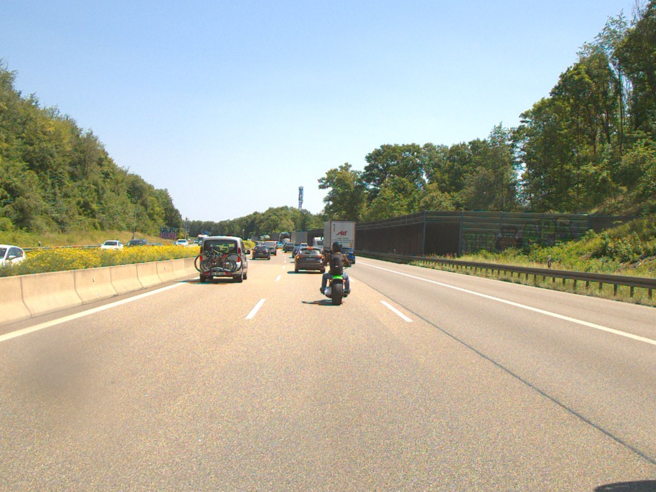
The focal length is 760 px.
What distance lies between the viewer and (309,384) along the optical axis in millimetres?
8619

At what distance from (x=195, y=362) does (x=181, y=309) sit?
8586 mm

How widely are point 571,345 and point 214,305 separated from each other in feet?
32.6

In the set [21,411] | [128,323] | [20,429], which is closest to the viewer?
[20,429]

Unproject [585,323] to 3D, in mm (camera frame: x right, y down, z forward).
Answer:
(5492, 1579, 16219)

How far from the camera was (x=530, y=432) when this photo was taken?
260 inches

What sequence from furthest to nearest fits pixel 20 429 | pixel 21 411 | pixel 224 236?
1. pixel 224 236
2. pixel 21 411
3. pixel 20 429

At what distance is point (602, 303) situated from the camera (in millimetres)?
22695

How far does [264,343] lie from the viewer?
12287 mm

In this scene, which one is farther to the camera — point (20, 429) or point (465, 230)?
point (465, 230)

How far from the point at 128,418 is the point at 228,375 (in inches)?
94.3

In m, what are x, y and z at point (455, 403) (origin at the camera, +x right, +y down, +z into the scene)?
(1.28, 1.50, 7.61)

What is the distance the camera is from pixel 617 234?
54.6 m

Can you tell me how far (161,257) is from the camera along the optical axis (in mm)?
30866

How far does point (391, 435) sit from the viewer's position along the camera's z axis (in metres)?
6.35

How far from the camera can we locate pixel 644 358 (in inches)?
444

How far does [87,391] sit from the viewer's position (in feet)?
26.9

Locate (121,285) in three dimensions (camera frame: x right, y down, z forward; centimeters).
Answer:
(-631, 115, 2340)

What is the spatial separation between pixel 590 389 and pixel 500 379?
40.7 inches

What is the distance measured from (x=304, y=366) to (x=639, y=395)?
4.05 meters

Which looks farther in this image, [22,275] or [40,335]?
[22,275]

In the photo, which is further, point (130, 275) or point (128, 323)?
point (130, 275)

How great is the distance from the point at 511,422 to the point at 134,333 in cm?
835
